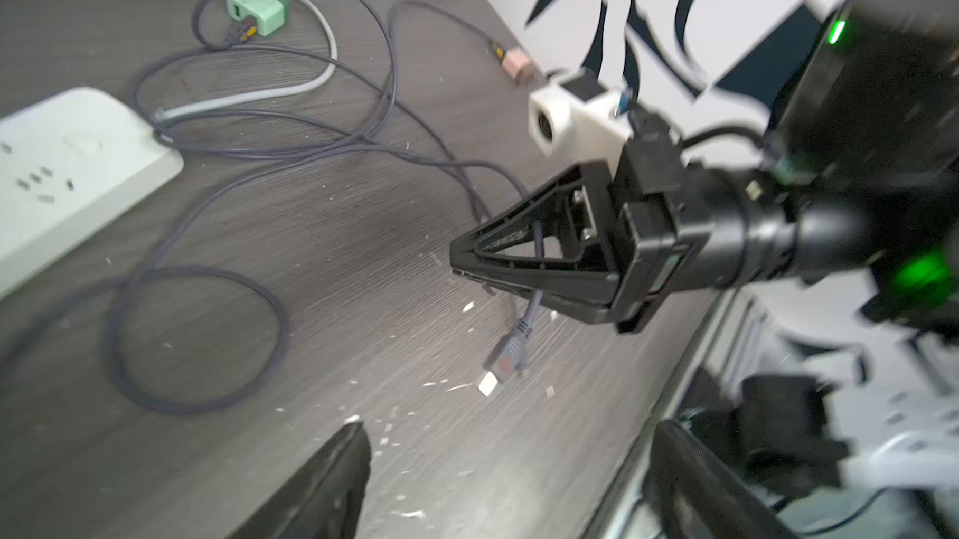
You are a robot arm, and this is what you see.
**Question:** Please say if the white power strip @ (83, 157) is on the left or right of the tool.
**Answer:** left

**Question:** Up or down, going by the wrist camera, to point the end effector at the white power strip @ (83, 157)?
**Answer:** up

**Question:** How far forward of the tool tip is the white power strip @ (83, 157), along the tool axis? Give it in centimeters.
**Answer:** around 17.3 cm

